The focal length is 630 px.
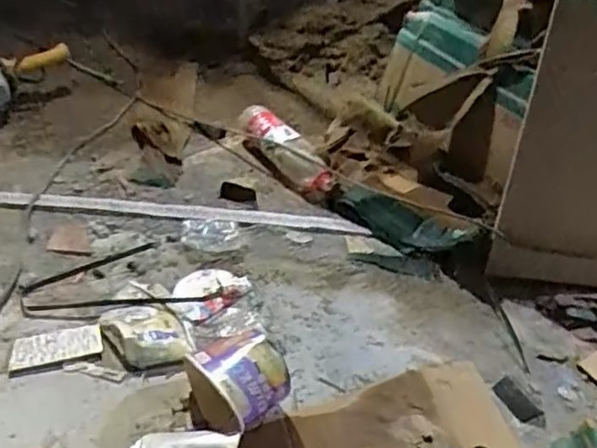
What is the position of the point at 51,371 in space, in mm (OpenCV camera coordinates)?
(-388, 232, 991)

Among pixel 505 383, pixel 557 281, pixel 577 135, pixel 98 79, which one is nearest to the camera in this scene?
pixel 505 383

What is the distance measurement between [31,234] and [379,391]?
0.732 meters

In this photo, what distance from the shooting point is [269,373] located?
0.896 m

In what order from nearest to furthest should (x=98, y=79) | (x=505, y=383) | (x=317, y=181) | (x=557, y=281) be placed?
(x=505, y=383)
(x=557, y=281)
(x=317, y=181)
(x=98, y=79)

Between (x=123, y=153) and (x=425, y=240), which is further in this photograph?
(x=123, y=153)

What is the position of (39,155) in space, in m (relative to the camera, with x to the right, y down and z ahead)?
(-0.599, -0.159, 1.467)

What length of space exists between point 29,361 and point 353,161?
0.854 metres

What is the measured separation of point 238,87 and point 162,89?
19.8 cm

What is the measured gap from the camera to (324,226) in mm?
1314

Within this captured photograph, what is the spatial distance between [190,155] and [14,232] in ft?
1.402

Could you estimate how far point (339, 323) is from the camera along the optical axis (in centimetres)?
111.2

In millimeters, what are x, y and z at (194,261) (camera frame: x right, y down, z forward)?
(-199, 73, 1205)

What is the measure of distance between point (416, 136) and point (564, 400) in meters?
0.684

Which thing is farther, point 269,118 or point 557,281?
point 269,118

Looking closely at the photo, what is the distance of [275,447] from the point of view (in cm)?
89.5

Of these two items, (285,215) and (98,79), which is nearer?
(285,215)

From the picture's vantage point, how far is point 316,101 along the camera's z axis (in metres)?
1.793

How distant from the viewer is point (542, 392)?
40.50 inches

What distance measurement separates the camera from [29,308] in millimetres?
1091

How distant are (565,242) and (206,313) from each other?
0.713 m

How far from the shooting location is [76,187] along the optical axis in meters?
1.376

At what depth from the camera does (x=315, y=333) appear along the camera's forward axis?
1.092 metres
